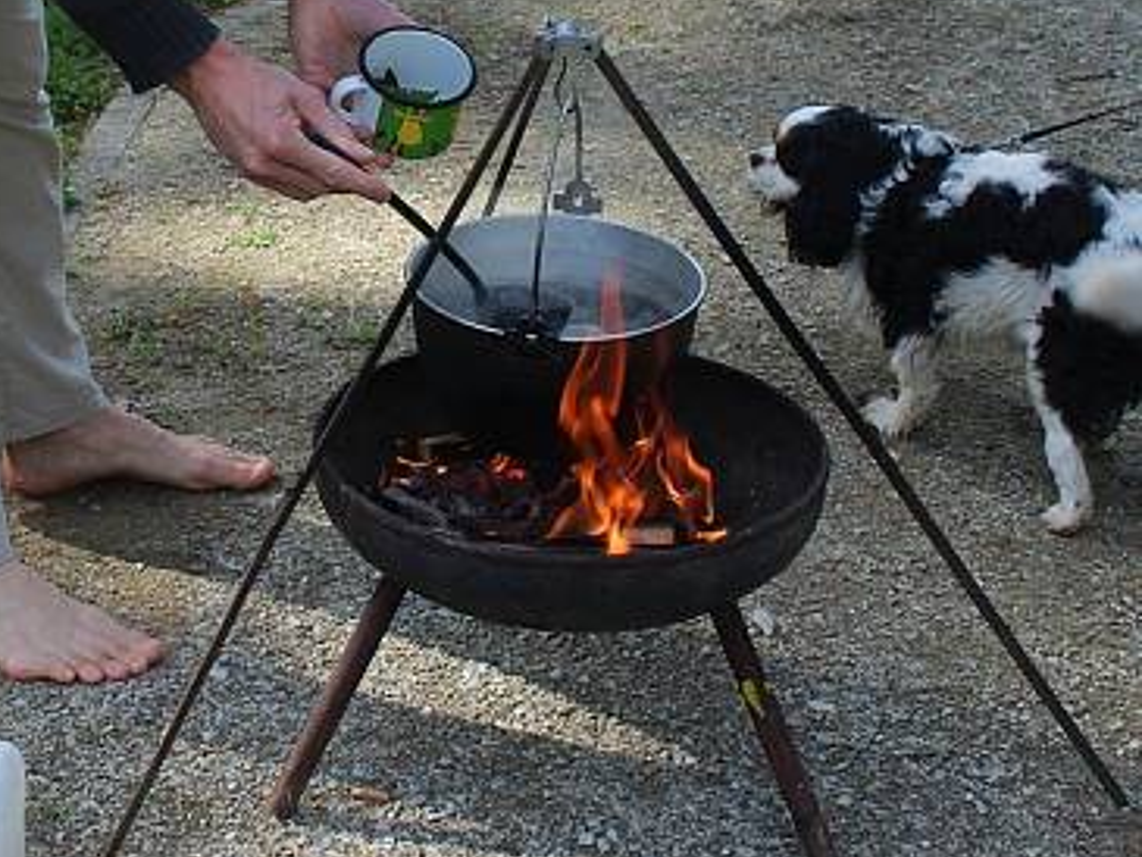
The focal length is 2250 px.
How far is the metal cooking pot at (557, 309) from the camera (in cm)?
298.6
